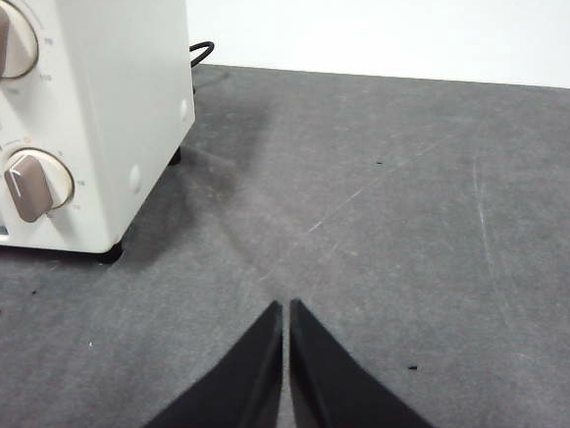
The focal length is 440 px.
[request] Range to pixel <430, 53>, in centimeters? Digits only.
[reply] 65.7
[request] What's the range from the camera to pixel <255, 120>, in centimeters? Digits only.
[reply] 51.9
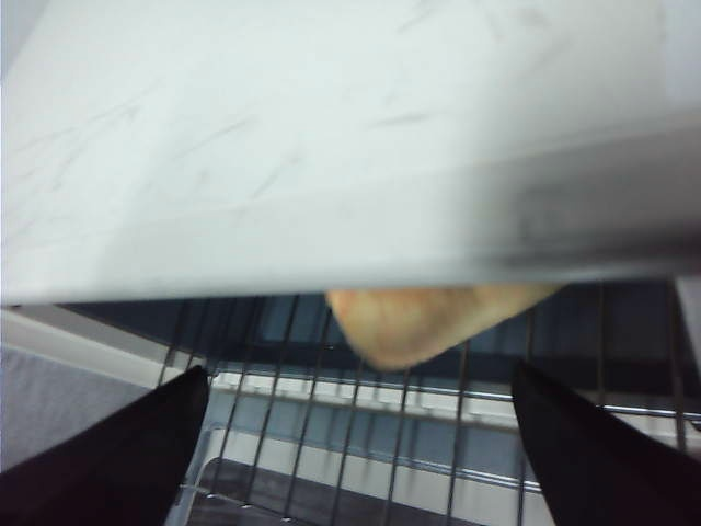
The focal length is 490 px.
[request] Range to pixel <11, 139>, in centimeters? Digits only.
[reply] 18.6
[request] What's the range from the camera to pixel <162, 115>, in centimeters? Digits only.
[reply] 11.6
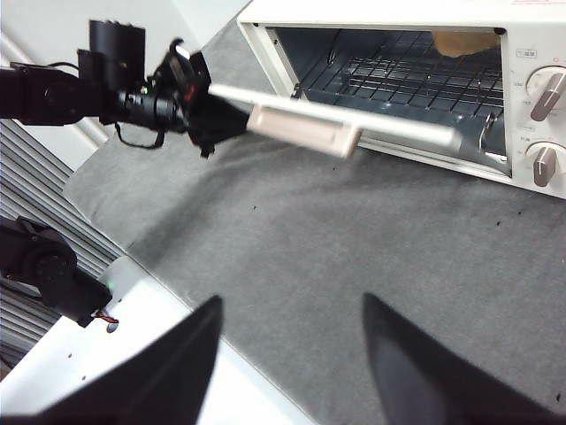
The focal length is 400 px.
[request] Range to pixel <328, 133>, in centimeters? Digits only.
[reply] 36.4
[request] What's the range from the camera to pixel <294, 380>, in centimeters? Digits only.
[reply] 39.4
